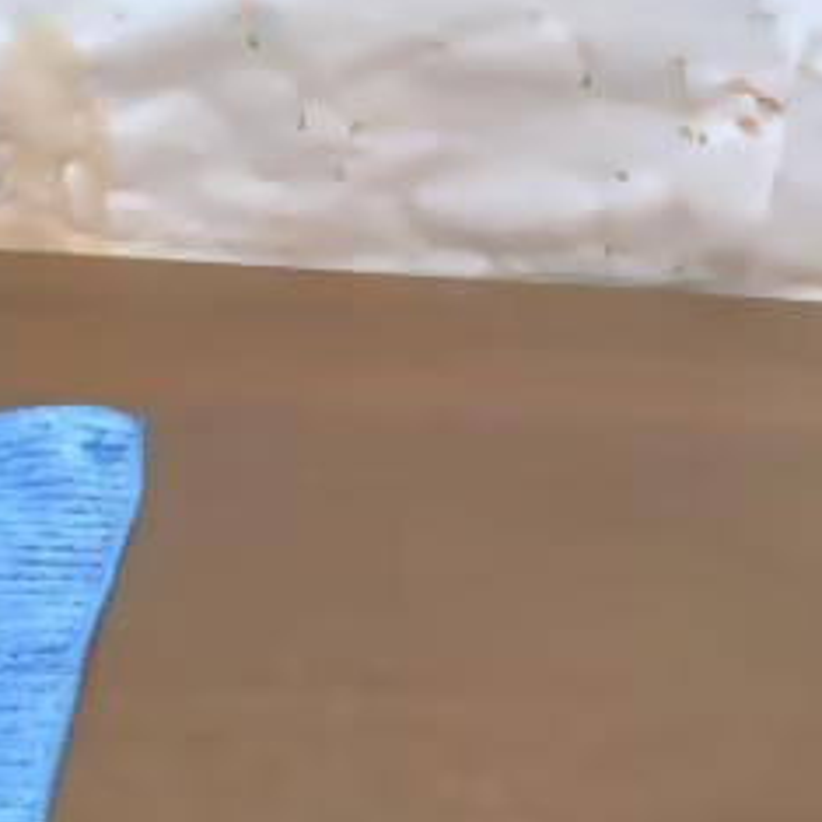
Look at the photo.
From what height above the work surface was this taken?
25.4 centimetres
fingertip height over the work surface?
17.4 centimetres
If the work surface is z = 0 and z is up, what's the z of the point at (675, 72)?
11.5 centimetres
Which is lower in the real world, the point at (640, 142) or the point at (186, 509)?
the point at (186, 509)
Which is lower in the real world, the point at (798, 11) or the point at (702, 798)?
the point at (702, 798)
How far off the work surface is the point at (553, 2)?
14.4 centimetres
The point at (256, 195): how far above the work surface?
3.5 centimetres
